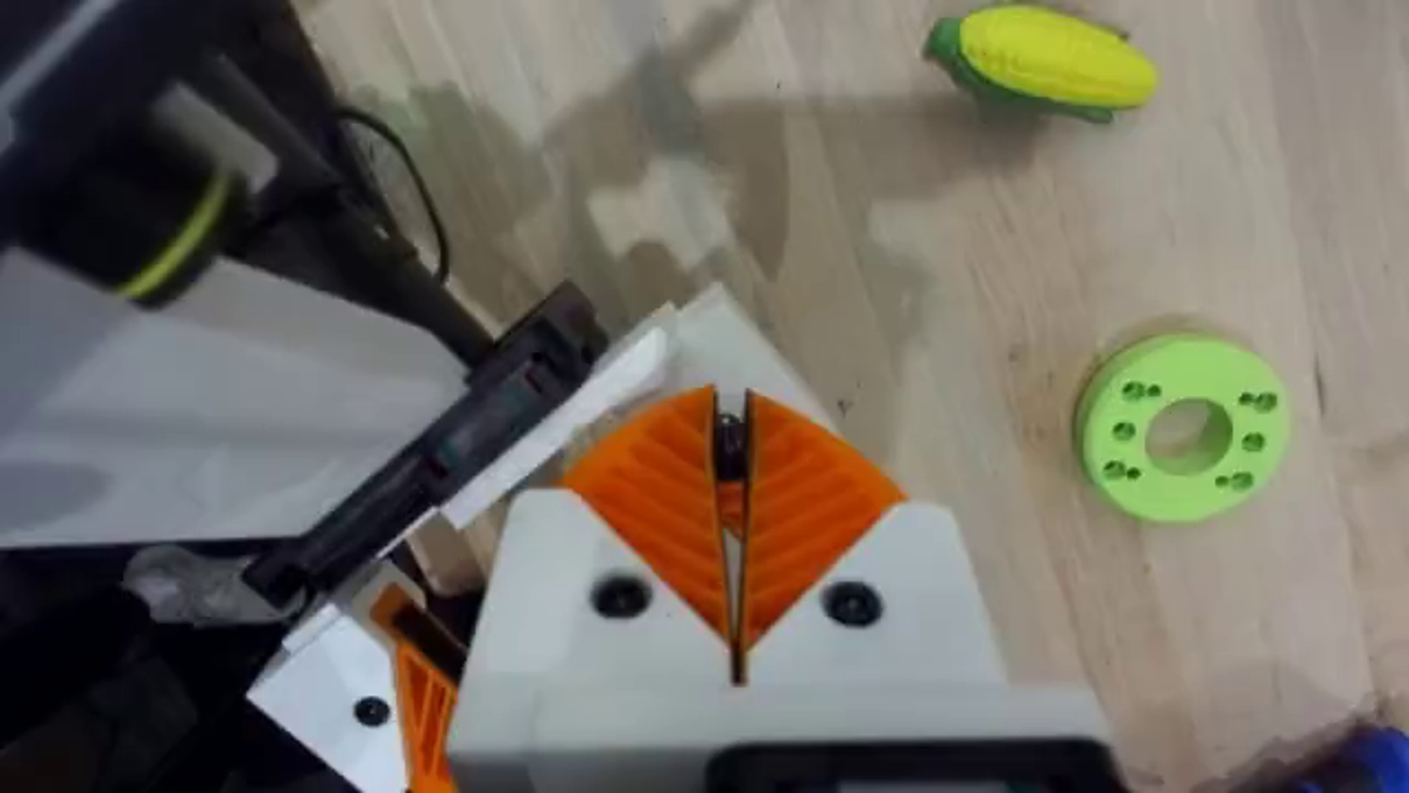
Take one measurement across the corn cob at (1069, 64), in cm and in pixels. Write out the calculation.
Real span ≈ 9.4 cm
Edges: (929, 33), (1159, 84)
Span in pixels = √((1159 - 929)² + (84 - 33)²) = 236 px
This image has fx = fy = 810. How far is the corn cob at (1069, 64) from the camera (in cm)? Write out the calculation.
Distance from the camera = focal length · real span / span in pixels = 810 · 9.4 / 236 = 32.3 cm
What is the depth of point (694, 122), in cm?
35.3
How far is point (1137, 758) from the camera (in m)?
0.441
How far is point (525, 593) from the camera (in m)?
0.137
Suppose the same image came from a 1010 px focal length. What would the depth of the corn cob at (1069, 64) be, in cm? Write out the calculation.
Distance from the camera = focal length · real span / span in pixels = 1010 · 9.4 / 236 = 40.2 cm
